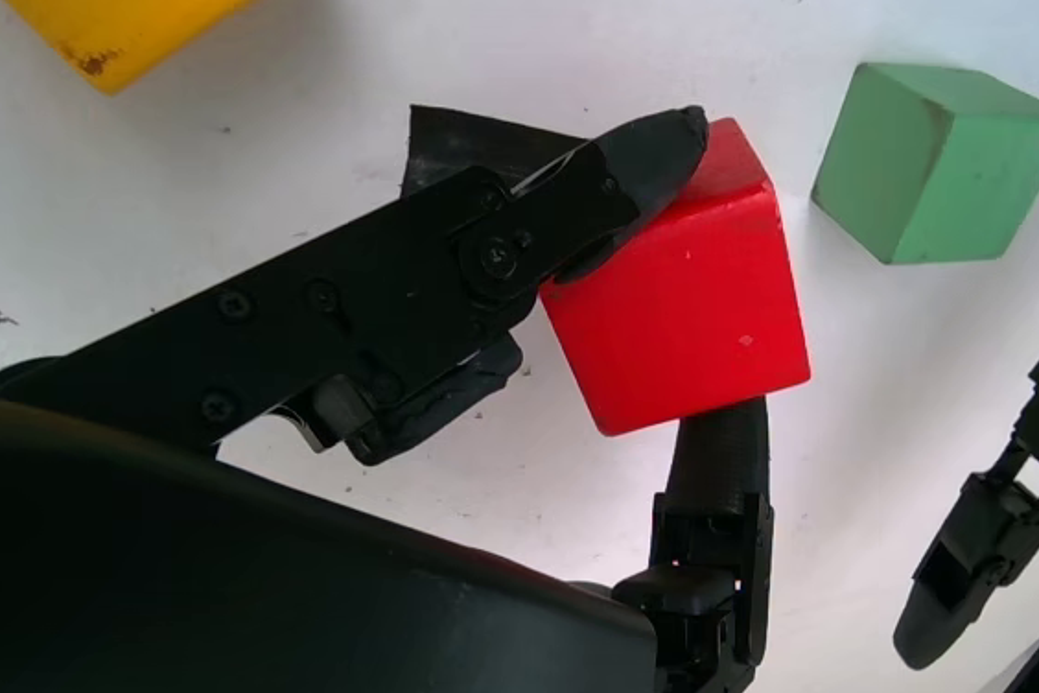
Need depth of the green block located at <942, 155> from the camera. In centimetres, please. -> It's roughly 20.3 cm from the lens.
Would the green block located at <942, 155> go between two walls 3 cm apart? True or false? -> false
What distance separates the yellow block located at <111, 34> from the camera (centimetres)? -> I'd estimate 11.8 cm.
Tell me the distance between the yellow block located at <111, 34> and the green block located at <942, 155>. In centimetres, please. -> 19.6 cm
